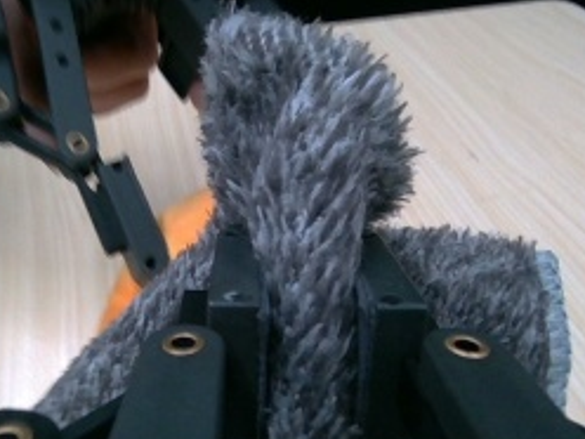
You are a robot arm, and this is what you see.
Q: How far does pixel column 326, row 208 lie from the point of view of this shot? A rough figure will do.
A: about 8 cm
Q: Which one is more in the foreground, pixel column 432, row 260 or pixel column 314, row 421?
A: pixel column 314, row 421
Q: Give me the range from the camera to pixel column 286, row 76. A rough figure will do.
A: about 8 cm
